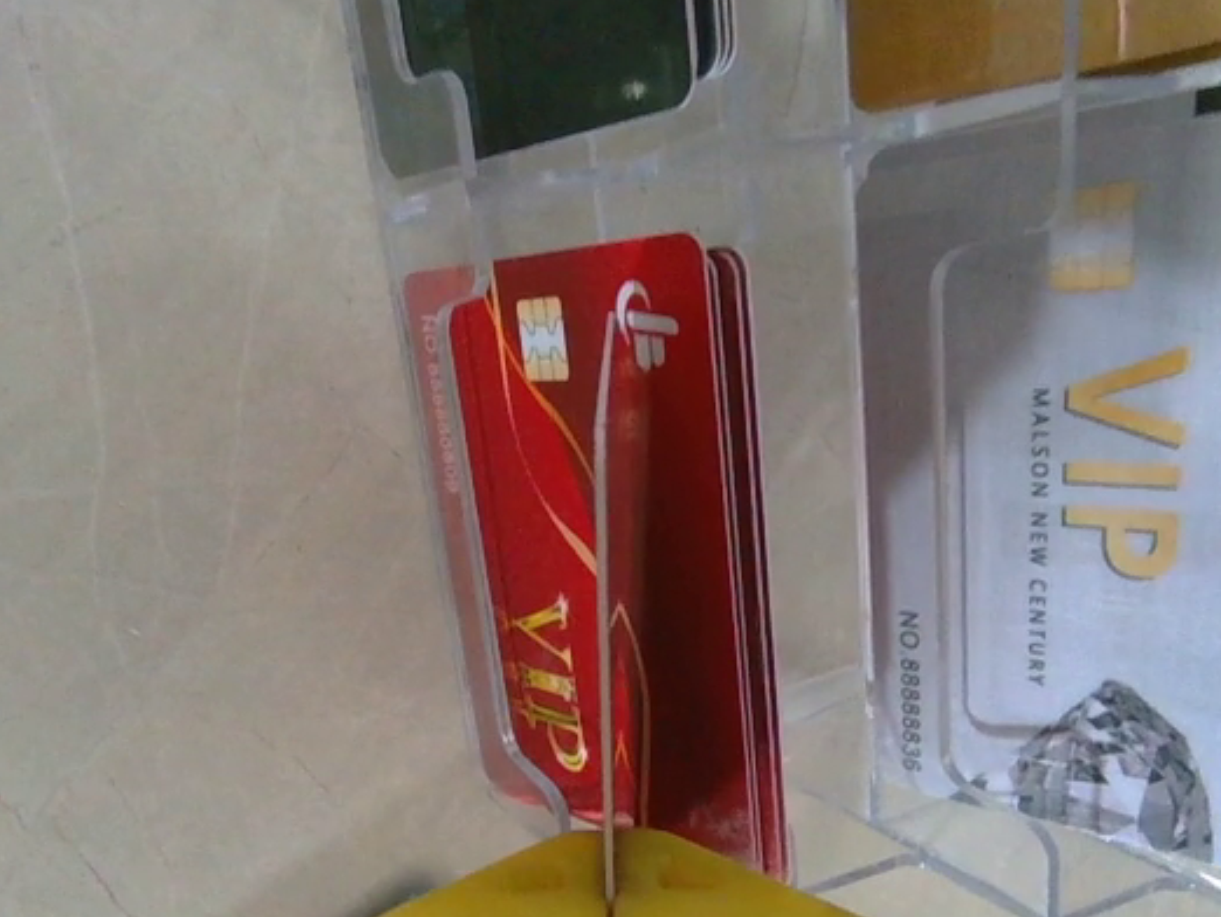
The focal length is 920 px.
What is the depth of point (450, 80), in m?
0.127
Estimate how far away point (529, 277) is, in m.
0.113
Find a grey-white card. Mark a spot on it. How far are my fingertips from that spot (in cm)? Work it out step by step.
Where the fingertips would meet: at (609, 883), depth ≈ 9.3 cm
Grey-white card: at (1130, 511), depth ≈ 11.0 cm
Ahead = object depth - fingertip depth = 11.0 - 9.3 = 1.7 cm
Right of the fingertips ≈ 6.3 cm
Down from the fingertips ≈ -3.8 cm
Distance = √(ahead² + right² + down²) = √(1.7² + 6.3² + (-3.8)²) = 7.6 cm
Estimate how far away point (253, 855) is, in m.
0.151
